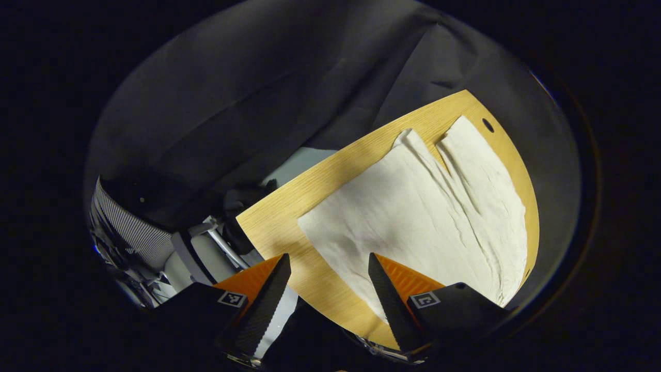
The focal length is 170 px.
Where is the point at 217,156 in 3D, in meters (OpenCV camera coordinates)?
(-0.358, -0.118, 0.430)

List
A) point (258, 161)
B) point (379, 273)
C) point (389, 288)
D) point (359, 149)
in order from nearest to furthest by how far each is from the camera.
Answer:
point (389, 288)
point (379, 273)
point (359, 149)
point (258, 161)

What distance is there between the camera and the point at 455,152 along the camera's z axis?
0.785 feet

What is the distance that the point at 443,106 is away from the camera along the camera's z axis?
27.5 cm

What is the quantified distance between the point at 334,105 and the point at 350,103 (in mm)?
65

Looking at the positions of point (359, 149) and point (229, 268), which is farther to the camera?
point (229, 268)

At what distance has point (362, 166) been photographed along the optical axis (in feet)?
0.724

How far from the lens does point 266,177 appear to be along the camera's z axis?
85.7 cm

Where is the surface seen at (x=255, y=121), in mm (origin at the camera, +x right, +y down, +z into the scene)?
(-223, -228, 421)

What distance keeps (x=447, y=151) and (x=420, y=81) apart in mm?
318

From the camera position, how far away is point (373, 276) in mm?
127

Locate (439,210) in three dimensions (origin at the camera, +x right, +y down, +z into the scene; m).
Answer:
(0.172, 0.039, 0.218)

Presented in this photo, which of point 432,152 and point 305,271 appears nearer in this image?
point 305,271

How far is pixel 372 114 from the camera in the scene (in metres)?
0.590

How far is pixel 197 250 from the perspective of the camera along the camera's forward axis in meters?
0.355

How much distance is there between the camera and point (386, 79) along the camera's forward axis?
1.335 ft

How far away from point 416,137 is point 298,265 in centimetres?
28.1

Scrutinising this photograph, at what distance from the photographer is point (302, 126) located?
1.943 feet

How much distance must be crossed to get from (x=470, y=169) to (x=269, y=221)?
36.9 cm

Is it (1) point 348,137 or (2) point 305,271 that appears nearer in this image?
(2) point 305,271

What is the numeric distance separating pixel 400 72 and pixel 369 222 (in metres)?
0.507

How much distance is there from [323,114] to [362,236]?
1.785 feet

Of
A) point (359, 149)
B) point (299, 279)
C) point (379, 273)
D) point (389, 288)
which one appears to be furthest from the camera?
point (359, 149)
